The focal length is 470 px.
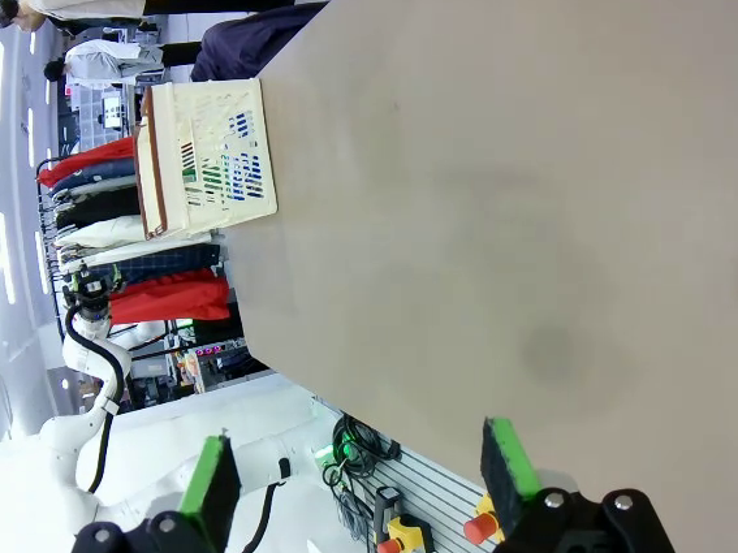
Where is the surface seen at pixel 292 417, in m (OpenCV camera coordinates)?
(-0.372, 0.677, 2.179)

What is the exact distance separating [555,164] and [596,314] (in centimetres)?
11.6

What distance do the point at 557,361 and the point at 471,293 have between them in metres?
0.110

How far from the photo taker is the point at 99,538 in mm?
86

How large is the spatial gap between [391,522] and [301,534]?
1.383 metres

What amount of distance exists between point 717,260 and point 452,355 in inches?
11.55

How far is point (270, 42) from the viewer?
1431 millimetres

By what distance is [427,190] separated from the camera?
46.3 centimetres

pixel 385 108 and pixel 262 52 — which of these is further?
pixel 262 52

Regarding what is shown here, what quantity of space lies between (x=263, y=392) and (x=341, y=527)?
1.015 metres

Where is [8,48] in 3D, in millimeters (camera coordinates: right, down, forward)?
(-5309, -3432, 4843)

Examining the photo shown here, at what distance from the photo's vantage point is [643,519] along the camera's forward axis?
8.3 cm

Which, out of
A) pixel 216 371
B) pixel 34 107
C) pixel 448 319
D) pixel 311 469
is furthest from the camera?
pixel 34 107

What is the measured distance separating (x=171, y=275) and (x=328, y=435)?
1.331m

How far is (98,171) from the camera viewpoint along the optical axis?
1.800 meters

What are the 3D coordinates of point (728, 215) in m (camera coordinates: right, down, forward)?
(0.213, -0.039, 0.220)

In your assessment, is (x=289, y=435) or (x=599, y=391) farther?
(x=289, y=435)

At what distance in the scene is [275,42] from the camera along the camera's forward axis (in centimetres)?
143.8

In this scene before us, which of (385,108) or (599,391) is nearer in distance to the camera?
(599,391)

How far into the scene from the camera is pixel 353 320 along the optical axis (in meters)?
0.652

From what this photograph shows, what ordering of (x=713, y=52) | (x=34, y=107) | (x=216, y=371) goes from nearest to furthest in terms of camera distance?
1. (x=713, y=52)
2. (x=216, y=371)
3. (x=34, y=107)

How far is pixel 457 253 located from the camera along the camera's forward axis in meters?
0.442

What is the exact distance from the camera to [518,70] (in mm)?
335
